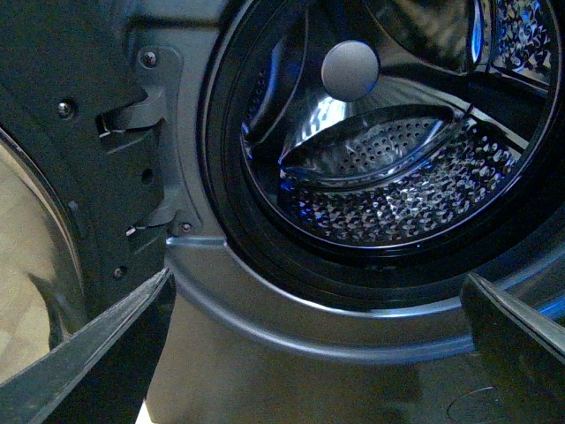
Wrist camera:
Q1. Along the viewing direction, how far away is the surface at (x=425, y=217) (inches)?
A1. 22.2 inches.

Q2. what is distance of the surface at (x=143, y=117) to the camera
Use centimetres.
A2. 24.7 centimetres.

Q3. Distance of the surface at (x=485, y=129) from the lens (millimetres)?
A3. 671 millimetres.

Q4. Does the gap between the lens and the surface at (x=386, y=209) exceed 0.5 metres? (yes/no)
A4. Yes.

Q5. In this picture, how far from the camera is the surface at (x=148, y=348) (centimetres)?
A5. 8.4 centimetres.

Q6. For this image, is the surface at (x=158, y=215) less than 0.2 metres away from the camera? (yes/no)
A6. No.

